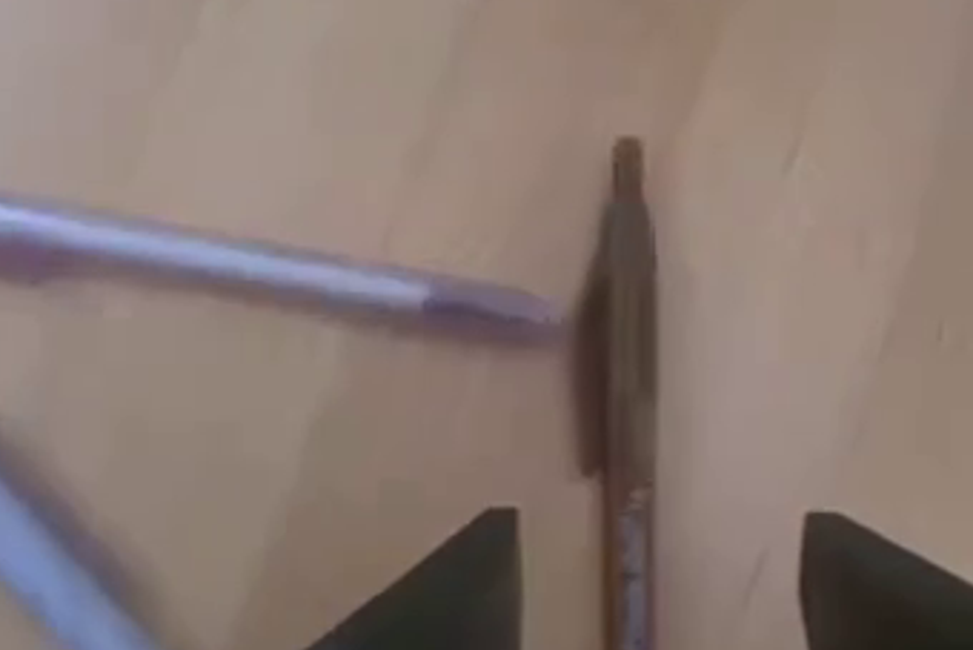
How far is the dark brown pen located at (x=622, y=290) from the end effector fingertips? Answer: Looks like 7.3 centimetres.
